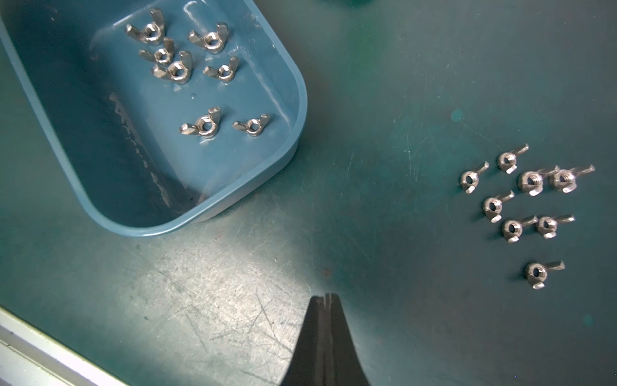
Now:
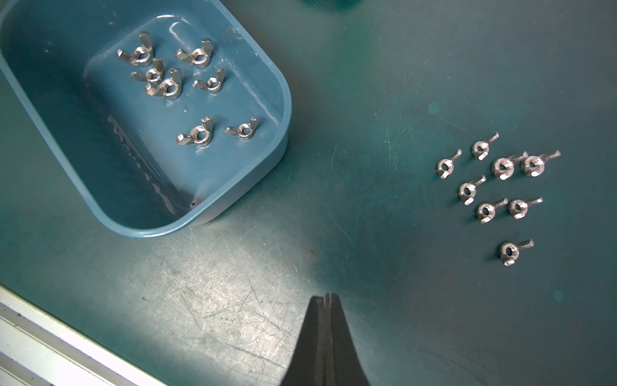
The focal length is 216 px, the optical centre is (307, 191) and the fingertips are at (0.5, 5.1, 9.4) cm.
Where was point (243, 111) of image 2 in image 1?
[254, 105]
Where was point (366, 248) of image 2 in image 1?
[383, 267]
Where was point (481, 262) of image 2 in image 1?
[505, 283]
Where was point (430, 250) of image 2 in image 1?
[452, 269]
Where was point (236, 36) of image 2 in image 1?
[254, 23]
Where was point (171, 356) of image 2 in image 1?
[176, 380]
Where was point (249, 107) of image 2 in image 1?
[260, 102]
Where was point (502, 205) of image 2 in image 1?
[531, 223]
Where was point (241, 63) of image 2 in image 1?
[256, 54]
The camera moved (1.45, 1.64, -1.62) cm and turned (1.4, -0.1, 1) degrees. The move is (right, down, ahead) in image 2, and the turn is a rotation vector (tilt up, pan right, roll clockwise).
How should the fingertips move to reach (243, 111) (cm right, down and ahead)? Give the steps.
Same point in image 1: (254, 105)
Lens distortion: small, but non-square pixels can throw off triangulation
Estimated depth ≈ 24.5 cm
Right of the camera ≈ -7.2 cm
Down from the camera ≈ -8.5 cm
From the fingertips = (right, down, depth) - fingertips = (-7.2, -8.5, 24.5) - (0.5, 5.1, 9.4) = (-7.7, -13.6, 15.1) cm
Between the fingers? no
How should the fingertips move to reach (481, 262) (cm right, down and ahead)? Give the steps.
Same point in image 1: (505, 283)
Lens distortion: small
Corrected for the turn = (505, 283) rotated by (-1.4, 0.1, -1) degrees = (509, 286)
Shift in x = 509 - 481 = 28 px
Pixels from centre = 509 - 307 = 202 px
Depth = (focal length * move right - pixels from centre * move ahead) / shift = (216 * 1.45 - 202 * (-1.62)) / 28 = (313.2 - (-327.24)) / 28 = 640.44 / 28 = 22.9 cm
Right of the camera ≈ 18.4 cm
Down from the camera ≈ 7.0 cm
From the fingertips = (right, down, depth) - fingertips = (18.4, 7.0, 22.9) - (0.5, 5.1, 9.4) = (17.9, 1.9, 13.5) cm
Between the fingers? no
